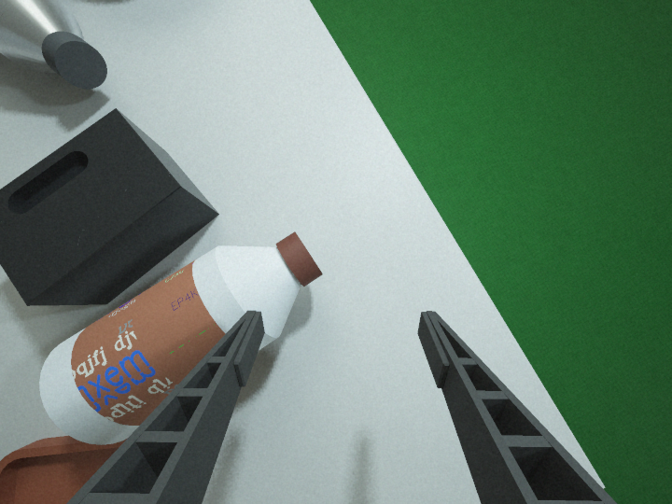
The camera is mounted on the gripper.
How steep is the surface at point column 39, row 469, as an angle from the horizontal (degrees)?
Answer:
0
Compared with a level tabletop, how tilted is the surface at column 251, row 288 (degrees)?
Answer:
36
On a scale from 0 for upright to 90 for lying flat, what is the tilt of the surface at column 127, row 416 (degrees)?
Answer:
42
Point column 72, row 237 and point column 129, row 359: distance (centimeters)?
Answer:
8
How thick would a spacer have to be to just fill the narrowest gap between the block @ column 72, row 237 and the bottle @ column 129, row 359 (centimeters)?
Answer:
2
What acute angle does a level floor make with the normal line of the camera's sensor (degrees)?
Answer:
79
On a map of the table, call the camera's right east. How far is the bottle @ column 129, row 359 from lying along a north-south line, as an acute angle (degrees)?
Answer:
60
